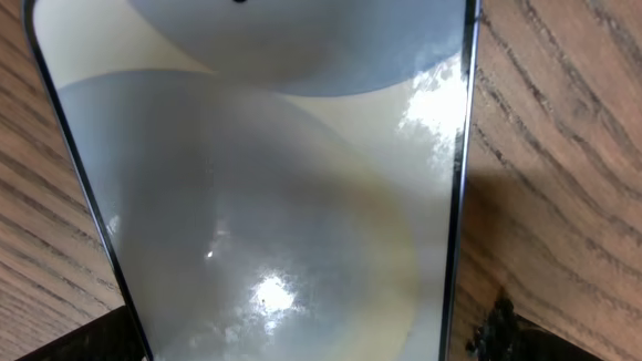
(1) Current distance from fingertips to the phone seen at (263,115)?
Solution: Close to 5.8 cm.
